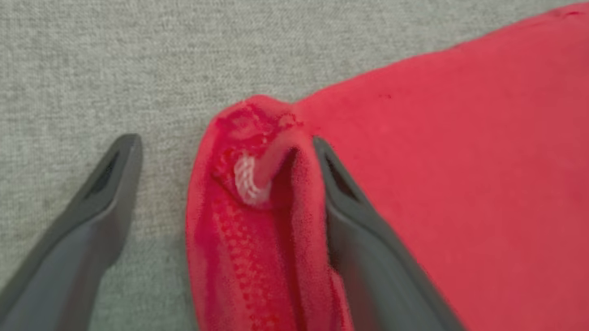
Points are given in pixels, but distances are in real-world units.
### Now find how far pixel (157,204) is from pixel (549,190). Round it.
~0.12 m

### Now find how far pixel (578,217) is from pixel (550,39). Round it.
~0.07 m

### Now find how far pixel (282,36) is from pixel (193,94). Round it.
~0.04 m

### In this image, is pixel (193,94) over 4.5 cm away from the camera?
Yes.

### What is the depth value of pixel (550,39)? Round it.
Depth: 0.17 m.

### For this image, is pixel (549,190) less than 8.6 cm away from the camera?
No.

